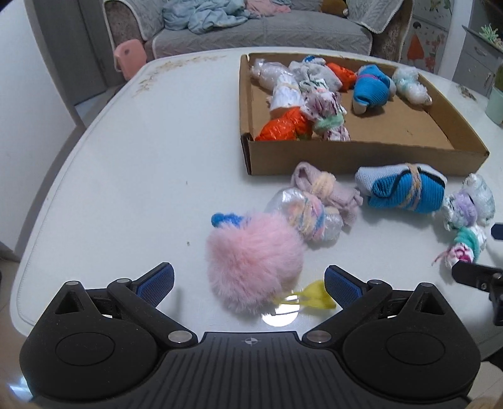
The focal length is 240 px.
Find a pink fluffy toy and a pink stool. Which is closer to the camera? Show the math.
Pink fluffy toy: at (255, 254), depth: about 12.6 cm
Pink stool: at (129, 54), depth: about 76.5 cm
Compare the depths: 12.6 < 76.5
Answer: pink fluffy toy
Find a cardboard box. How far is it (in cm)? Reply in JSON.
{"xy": [397, 132], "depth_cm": 24.7}
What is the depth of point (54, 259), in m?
0.183
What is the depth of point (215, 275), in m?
0.140
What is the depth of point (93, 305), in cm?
6.8
